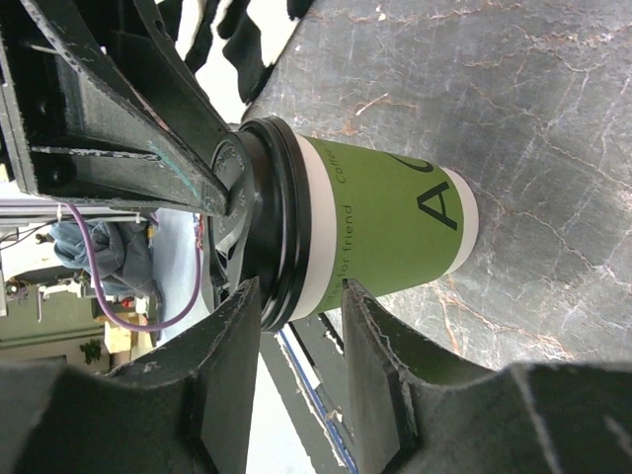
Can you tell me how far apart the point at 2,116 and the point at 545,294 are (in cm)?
23.4

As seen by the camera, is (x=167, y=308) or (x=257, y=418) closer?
(x=257, y=418)

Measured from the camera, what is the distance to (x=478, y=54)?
21.2cm

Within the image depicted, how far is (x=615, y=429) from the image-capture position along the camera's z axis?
0.103 ft

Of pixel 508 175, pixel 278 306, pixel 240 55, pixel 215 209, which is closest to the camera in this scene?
pixel 278 306

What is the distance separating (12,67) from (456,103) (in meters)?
0.197

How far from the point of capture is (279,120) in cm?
16.7

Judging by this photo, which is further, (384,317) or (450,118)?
(450,118)

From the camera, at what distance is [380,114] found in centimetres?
27.5

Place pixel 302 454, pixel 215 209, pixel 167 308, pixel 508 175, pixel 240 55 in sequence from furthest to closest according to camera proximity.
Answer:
pixel 167 308, pixel 240 55, pixel 302 454, pixel 508 175, pixel 215 209

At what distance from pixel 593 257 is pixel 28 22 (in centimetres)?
23.1

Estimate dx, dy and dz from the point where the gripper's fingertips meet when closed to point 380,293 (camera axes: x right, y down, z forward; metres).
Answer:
(0.035, 0.008, 0.044)

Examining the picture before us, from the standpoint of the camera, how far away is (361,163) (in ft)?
0.585

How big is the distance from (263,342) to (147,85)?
0.982 ft

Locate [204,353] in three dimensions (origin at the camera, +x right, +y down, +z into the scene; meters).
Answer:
(-0.022, 0.022, 0.082)

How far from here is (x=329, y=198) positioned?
6.21 inches

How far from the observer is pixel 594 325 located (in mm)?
171

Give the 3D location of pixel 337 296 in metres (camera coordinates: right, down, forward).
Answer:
(0.008, 0.024, 0.171)

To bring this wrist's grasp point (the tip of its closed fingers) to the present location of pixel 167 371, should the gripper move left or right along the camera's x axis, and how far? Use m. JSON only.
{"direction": "left", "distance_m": 0.019}

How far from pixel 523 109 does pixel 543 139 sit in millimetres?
18

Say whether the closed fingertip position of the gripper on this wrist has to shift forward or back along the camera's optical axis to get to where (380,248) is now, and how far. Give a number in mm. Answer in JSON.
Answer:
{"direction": "forward", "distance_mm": 24}

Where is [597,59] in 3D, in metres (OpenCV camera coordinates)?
(0.109, -0.068, 0.167)

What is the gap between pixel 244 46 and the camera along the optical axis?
43.0cm

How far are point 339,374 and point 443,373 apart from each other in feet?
0.890

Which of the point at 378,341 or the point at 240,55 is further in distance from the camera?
the point at 240,55

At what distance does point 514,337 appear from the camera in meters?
0.201

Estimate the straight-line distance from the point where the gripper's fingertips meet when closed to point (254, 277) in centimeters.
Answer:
1.7
